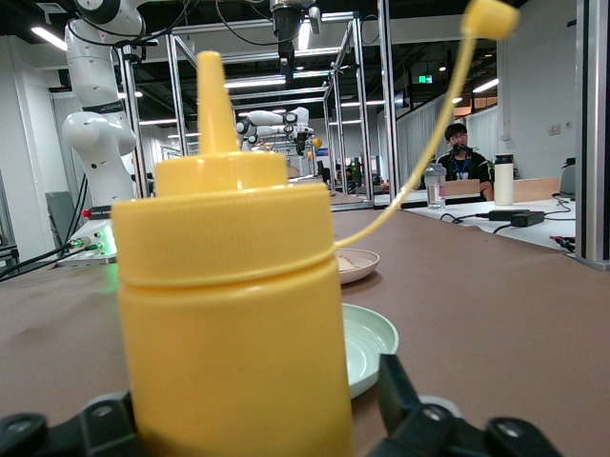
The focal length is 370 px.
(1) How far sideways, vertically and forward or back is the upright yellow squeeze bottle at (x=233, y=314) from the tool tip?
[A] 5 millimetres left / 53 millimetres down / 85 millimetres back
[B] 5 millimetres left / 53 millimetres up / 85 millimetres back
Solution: [B]
